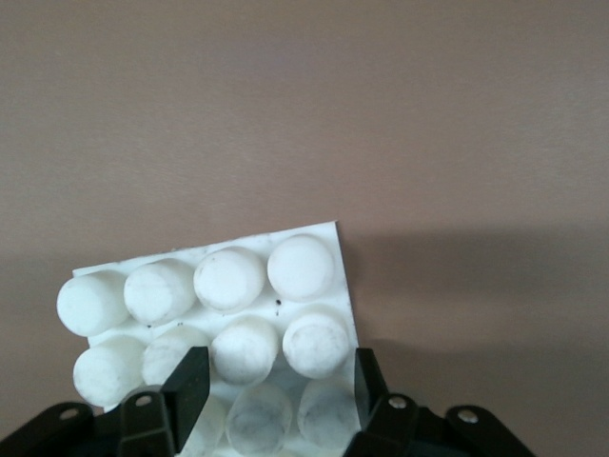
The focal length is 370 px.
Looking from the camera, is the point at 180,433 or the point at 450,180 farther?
the point at 450,180

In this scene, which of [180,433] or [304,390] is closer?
[180,433]

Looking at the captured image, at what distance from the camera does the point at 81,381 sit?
0.517 ft

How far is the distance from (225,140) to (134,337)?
10.1 centimetres

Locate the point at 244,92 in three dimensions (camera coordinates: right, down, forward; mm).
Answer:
(-29, -63, 168)

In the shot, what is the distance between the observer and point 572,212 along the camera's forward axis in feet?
0.509

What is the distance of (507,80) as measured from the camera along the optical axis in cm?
15.5

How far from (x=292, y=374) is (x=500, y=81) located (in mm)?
157

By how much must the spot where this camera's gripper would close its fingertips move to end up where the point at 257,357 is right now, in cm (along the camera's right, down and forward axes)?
(-1.0, -0.7, -1.3)

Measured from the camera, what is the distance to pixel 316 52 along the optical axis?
0.163 metres

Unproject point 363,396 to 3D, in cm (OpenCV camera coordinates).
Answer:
(2.0, 5.8, 12.7)

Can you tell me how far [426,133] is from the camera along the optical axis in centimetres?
16.0

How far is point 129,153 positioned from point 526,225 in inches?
7.22

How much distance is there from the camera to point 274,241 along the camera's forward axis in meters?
0.166

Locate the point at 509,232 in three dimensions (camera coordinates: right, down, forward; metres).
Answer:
(0.088, 0.001, 0.158)

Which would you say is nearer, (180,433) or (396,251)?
(180,433)

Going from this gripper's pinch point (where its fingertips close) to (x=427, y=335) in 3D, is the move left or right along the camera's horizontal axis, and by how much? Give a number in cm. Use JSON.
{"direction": "right", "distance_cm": 6.5}

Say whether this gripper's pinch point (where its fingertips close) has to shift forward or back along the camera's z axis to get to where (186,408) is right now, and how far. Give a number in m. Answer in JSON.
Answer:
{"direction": "back", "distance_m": 0.034}

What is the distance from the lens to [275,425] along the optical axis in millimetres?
151

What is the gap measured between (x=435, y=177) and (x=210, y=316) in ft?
0.386

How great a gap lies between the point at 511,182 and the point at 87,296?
0.188 metres

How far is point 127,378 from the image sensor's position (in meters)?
0.159

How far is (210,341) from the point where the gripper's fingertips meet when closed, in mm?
34

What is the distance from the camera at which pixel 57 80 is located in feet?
0.580

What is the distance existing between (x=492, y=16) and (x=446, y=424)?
0.159 m
